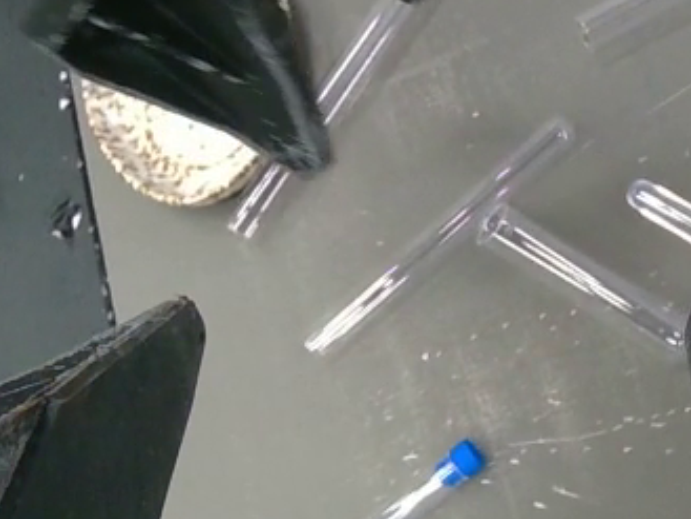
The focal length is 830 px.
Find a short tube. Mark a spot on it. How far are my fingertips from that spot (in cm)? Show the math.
Where the fingertips would meet: at (443, 324), depth ≈ 14.9 cm
Short tube: at (545, 148), depth ≈ 36.6 cm
Ahead = object depth − fingertip depth = 36.6 − 14.9 = 21.7 cm
Right of the fingertips ≈ 4.0 cm
Down from the fingertips ≈ -4.9 cm
Straight-line distance = √(ahead² + right² + down²) = √(21.7² + 4.0² + (-4.9)²) = 22.6 cm
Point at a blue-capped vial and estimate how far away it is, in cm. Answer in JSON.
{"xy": [467, 459], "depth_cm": 32.0}
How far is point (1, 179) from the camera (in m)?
0.418
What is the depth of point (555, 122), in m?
0.368
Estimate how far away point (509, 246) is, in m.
0.355
